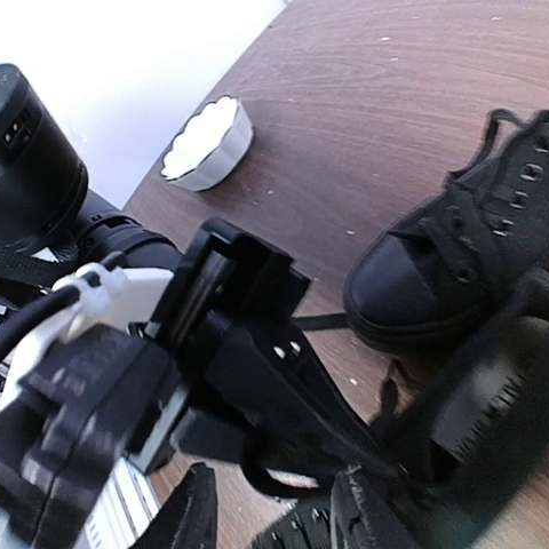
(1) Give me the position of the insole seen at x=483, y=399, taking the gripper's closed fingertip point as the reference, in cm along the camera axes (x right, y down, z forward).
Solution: (10.5, 0.8, 7.1)
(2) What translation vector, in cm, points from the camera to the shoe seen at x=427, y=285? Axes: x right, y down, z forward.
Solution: (8.1, 0.7, 18.6)
